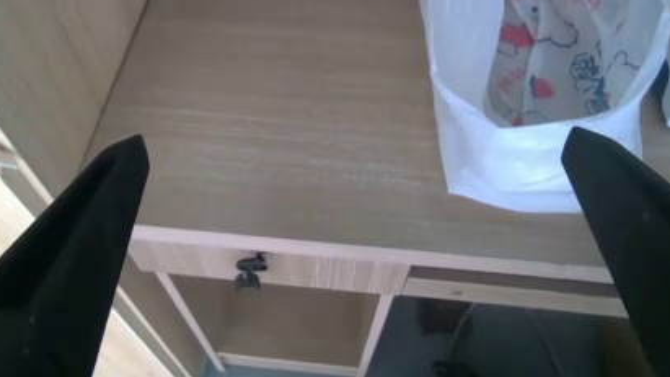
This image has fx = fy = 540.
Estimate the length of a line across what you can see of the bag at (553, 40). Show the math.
Physical size ≈ 19.7 cm
Opposite edges: (427, 40), (667, 40)
Size in the image = 667 - 427 = 240 px
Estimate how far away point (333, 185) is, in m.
0.494
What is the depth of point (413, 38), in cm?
60.3
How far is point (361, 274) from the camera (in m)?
0.547
